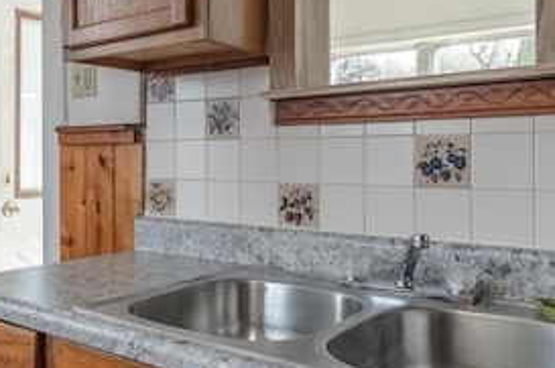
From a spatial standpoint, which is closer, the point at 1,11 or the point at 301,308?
the point at 301,308

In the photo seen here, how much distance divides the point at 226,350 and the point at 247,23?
825mm

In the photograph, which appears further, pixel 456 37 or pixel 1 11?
pixel 1 11

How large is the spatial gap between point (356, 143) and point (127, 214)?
2.38ft

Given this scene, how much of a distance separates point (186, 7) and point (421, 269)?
2.40 ft

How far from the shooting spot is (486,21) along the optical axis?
141cm

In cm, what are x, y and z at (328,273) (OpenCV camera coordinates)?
(10, 20, 144)

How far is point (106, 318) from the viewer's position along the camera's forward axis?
3.34ft

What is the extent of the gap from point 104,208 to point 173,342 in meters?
1.00

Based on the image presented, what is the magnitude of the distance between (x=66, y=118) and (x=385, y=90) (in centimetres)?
109

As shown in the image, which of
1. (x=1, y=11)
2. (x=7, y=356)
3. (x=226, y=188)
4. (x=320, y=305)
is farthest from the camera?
(x=1, y=11)

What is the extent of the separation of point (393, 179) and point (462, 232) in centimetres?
17

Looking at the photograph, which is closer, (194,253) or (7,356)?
(7,356)

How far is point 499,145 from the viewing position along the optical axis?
1.30m

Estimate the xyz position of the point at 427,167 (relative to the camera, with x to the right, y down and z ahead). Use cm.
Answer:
(30, -4, 137)

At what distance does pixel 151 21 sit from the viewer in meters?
1.34

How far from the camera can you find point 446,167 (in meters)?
1.35

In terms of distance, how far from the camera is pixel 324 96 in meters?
1.45

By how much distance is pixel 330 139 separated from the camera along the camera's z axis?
4.82 feet

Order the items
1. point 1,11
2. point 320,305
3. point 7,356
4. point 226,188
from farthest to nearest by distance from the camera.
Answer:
point 1,11
point 226,188
point 320,305
point 7,356

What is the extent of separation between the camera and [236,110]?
159 cm

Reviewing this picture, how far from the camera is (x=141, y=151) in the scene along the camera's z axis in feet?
5.77

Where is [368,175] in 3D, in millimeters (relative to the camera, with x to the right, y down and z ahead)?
(192, -20, 1429)
